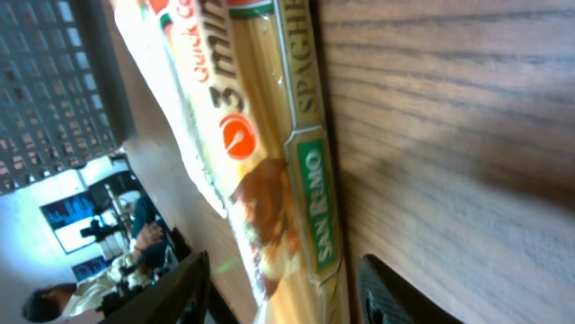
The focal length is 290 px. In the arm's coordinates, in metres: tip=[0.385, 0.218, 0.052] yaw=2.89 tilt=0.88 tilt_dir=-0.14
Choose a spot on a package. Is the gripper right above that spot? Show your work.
Package: pixel (222, 52)
Where the gripper would land: (392, 196)
Gap right in the image ~ -0.053 m
Gap up in the image ~ 0.059 m
Image right, in the arm's axes = (cos(yaw), sin(yaw)) = (cos(2.89), sin(2.89)) = (-0.969, 0.249)
Image up, in the arm's axes = (-sin(yaw), cos(yaw)) = (-0.249, -0.969)
Move = gap right * image right + gap up * image up = -0.053 * (-0.969, 0.249) + 0.059 * (-0.249, -0.969) = (0.037, -0.070) m
Target = tip + move = (0.385, 0.218) + (0.037, -0.070) = (0.422, 0.148) m
Length of the move = sqrt(0.037**2 + (-0.070)**2) = 0.079 m
Lined up (within 0.02 m)? 0.079 >= 0.02, so no
